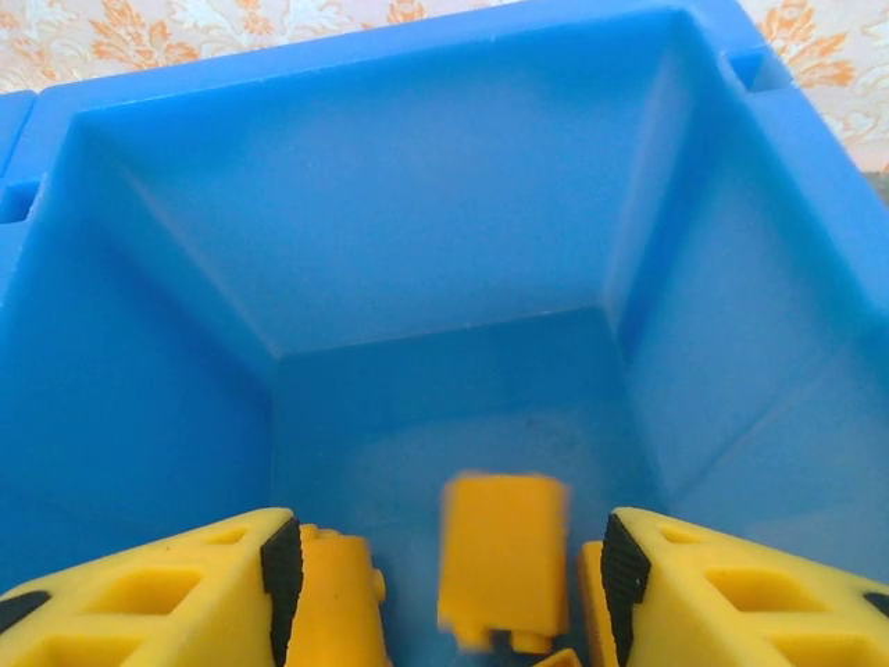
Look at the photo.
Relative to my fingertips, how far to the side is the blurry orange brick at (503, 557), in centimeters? Right by 1.4 centimetres
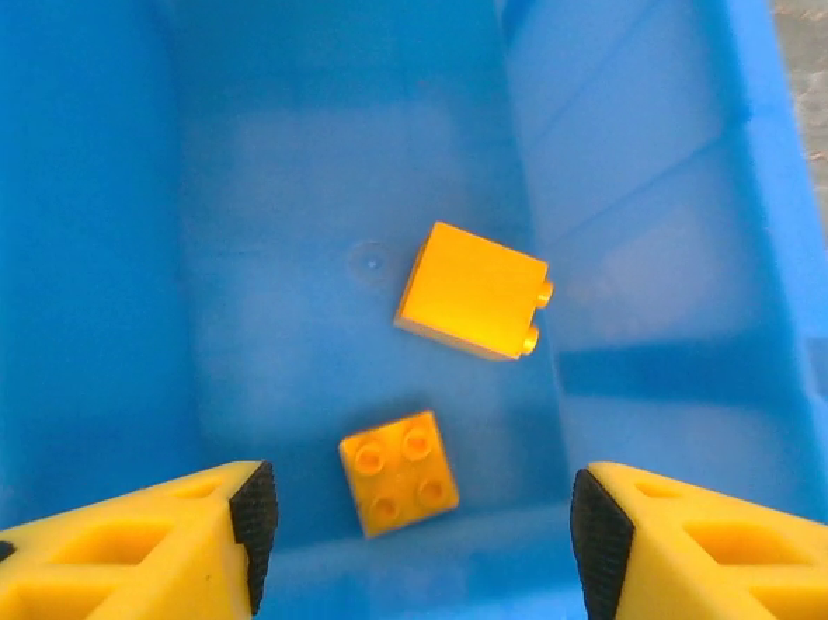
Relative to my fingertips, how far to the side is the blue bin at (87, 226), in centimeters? Left by 7.2 centimetres
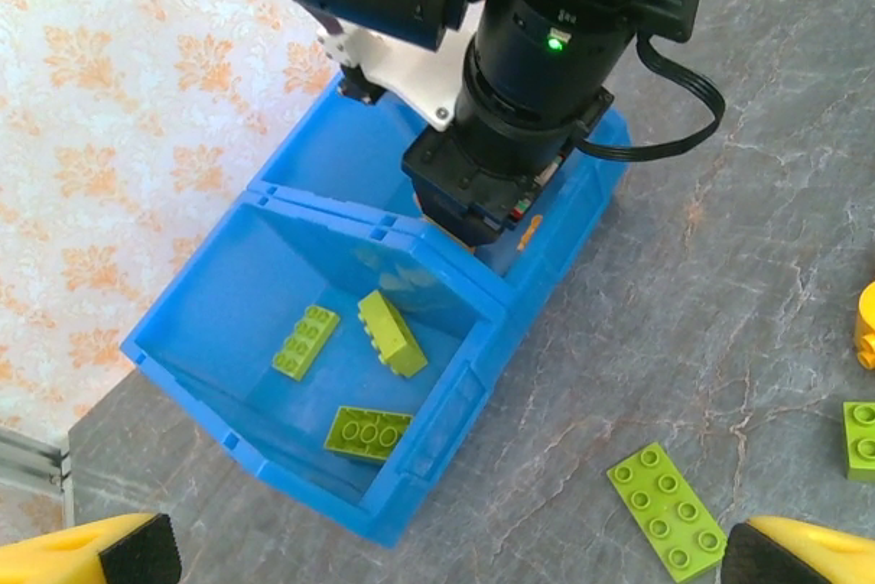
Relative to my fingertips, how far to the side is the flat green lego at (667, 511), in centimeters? Right by 10.8 centimetres
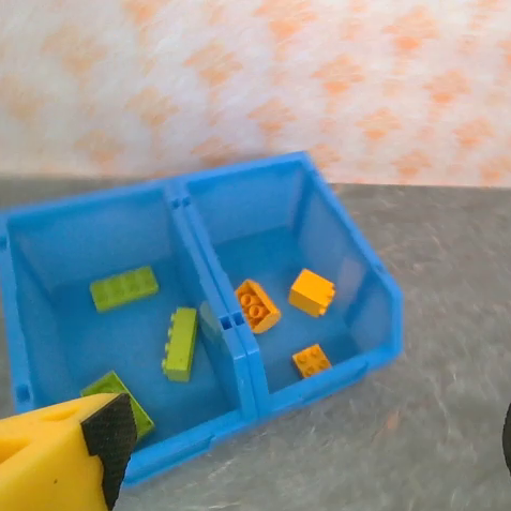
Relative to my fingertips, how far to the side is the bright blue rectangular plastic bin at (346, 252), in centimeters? Right by 2.7 centimetres
